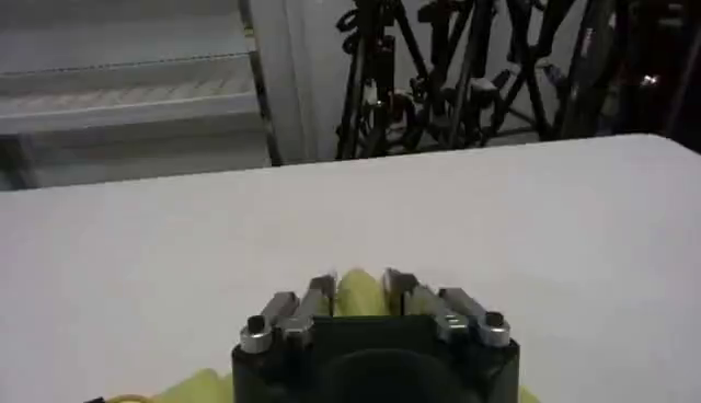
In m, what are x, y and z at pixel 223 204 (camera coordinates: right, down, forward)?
(-0.109, -0.004, 0.303)

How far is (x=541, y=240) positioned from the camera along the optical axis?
0.826 ft

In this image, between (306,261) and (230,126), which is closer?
(306,261)

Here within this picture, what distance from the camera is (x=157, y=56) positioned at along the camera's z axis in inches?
41.57

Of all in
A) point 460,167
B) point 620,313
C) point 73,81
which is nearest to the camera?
point 620,313

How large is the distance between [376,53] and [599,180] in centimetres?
56.0

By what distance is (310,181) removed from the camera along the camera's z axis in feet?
1.076

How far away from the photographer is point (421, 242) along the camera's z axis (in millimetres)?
255

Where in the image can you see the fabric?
(360,289)

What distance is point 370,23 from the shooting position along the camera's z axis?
30.14 inches

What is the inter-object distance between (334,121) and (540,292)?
3.863ft

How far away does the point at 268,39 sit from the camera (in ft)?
3.475

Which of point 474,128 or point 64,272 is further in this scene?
point 474,128

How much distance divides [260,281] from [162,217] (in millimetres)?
119

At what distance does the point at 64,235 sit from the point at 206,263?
0.418ft

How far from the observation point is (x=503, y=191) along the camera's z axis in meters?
0.303

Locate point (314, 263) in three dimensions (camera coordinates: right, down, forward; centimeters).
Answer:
(-2.7, 3.7, 24.3)

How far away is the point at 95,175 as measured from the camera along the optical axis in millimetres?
1215
